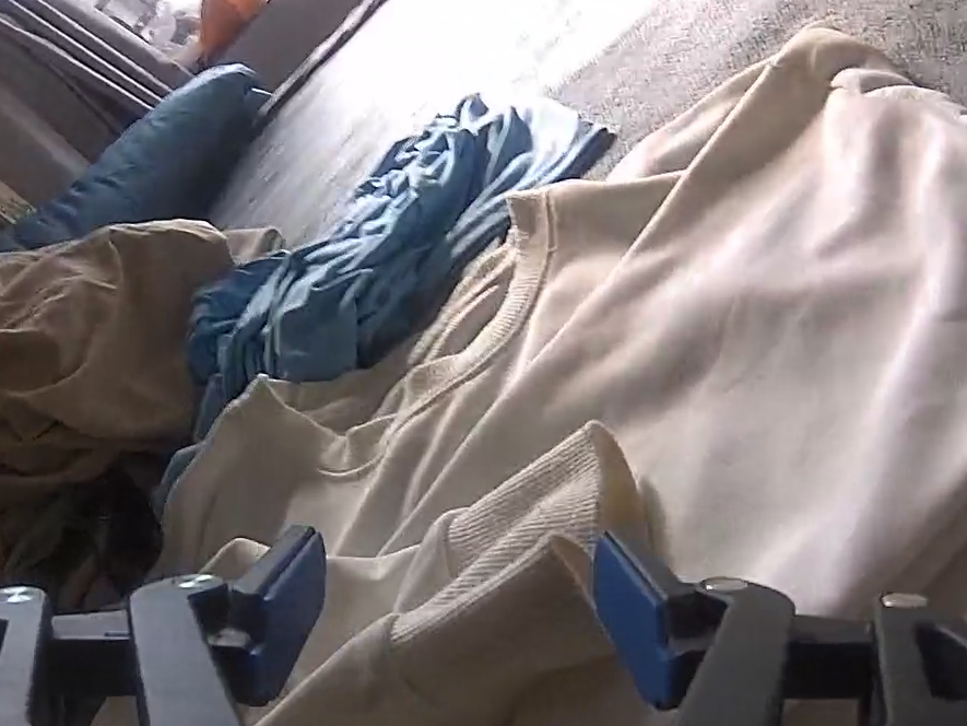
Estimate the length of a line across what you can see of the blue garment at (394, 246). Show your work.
Actual size ~ 26.4 cm
Endpoints: (204, 389), (573, 113)
Apparent size = sqrt((573 - 204)**2 + (389 - 113)**2) = 461 px
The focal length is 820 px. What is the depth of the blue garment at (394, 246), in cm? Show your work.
Distance from the camera = focal length * actual size / apparent size = 820 * 26.4 / 461 = 47.0 cm
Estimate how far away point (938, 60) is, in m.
0.24
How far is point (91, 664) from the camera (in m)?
0.08
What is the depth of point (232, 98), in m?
1.37
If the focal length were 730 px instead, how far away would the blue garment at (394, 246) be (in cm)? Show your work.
Distance from the camera = focal length * actual size / apparent size = 730 * 26.4 / 461 = 41.8 cm
